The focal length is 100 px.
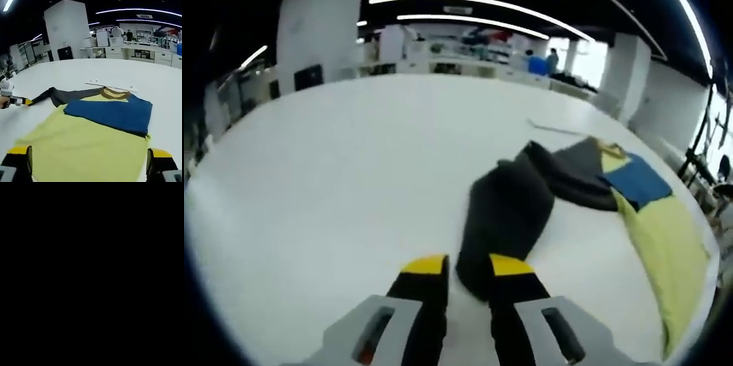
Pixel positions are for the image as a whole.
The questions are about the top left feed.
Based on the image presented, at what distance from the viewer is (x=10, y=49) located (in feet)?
12.364

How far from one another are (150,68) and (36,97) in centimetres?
82.2

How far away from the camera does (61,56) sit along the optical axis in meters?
2.611

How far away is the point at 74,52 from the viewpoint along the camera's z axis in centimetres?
268.4

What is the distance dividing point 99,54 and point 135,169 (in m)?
3.049

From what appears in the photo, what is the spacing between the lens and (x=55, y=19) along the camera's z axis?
2.302m

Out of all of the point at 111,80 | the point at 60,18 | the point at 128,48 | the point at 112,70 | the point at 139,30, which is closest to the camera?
the point at 111,80

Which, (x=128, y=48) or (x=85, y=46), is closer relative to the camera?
(x=128, y=48)

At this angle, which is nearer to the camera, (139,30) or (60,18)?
(60,18)

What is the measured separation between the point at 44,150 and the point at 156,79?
2.150 feet

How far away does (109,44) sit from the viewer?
2.205 meters

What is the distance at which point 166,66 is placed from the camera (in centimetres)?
73.9

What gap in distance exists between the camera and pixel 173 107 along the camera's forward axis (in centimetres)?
30.5

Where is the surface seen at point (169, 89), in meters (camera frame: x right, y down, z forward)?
(0.411, -0.019, 0.416)

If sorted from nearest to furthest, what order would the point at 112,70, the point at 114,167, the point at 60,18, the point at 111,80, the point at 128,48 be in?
the point at 114,167 → the point at 111,80 → the point at 112,70 → the point at 128,48 → the point at 60,18

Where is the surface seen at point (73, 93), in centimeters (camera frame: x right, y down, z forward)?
(-8.4, 1.1, 48.6)

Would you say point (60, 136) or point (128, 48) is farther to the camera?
point (128, 48)

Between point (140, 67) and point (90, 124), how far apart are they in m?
0.657

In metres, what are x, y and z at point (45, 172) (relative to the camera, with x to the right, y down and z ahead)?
(-0.110, 0.195, 0.169)

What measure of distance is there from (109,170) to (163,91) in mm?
439

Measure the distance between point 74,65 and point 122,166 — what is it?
0.987m

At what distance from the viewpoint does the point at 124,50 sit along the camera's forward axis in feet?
7.506

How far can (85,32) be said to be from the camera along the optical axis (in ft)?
9.294
